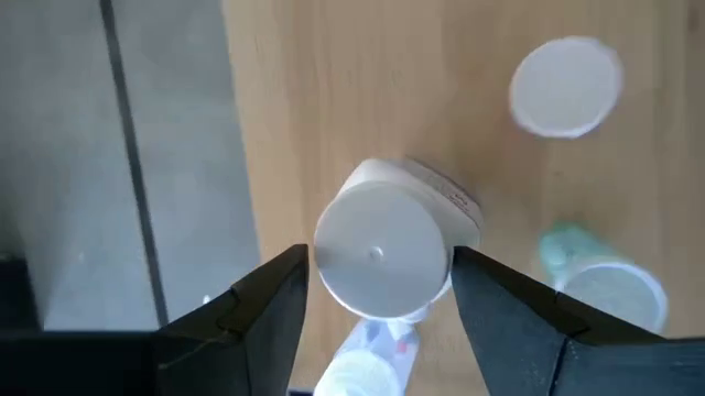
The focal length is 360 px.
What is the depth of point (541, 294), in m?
0.074
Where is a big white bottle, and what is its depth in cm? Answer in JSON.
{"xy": [386, 248], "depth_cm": 10.0}
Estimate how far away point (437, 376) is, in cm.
18.6
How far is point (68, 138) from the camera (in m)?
1.223
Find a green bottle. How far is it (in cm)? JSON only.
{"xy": [602, 281], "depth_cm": 10.0}
